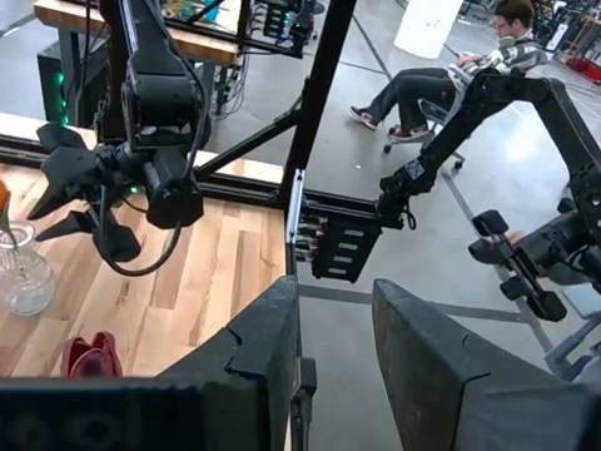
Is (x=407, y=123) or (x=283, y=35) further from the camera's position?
(x=407, y=123)

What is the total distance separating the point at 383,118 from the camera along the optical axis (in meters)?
3.377

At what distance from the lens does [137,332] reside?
0.593 meters

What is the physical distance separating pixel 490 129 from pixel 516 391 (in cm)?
484.8

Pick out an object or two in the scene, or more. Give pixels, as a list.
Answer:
- person (438, 75)

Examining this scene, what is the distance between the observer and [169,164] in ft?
1.424

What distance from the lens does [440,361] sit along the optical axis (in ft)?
0.213

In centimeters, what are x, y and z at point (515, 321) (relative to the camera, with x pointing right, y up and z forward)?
(113.1, -50.5, 210.9)

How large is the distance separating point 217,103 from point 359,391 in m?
2.016

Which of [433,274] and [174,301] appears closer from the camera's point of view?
[174,301]

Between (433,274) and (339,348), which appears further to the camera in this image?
(433,274)

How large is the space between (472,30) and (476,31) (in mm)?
52

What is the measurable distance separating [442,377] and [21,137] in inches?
40.31

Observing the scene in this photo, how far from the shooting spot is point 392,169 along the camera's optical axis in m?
2.992

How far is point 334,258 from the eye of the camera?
0.990m

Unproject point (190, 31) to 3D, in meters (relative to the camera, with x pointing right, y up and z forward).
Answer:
(-0.482, 0.851, 1.784)

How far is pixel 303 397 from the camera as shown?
0.539 m

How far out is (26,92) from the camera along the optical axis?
2.565 meters
